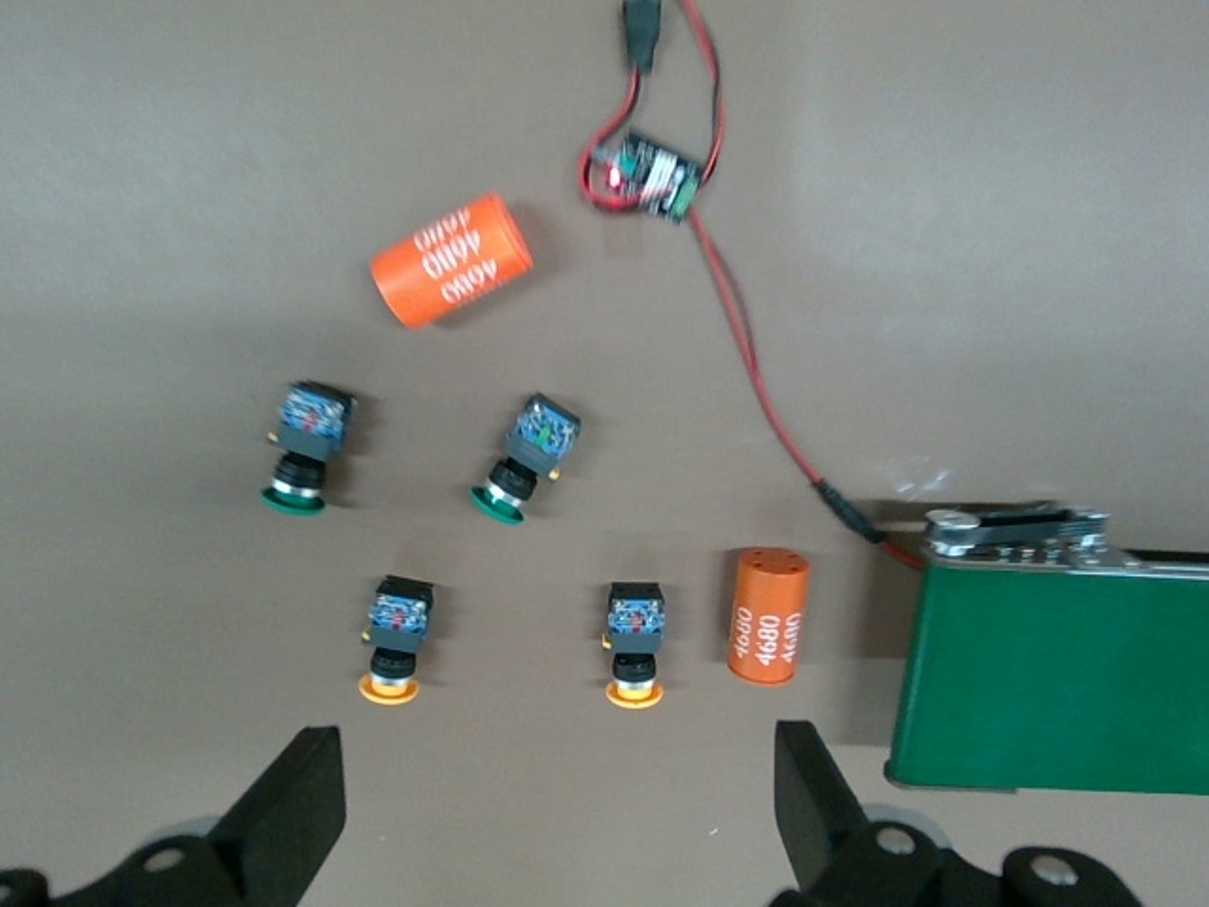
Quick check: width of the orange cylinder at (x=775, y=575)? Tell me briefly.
The span of the orange cylinder at (x=775, y=575) from edge to edge is 4.2 cm.
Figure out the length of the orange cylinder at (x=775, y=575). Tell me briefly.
Measured along its longest side, the orange cylinder at (x=775, y=575) is about 8.6 cm.
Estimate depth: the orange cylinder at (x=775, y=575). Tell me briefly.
The camera is separated from the orange cylinder at (x=775, y=575) by 45.2 cm.
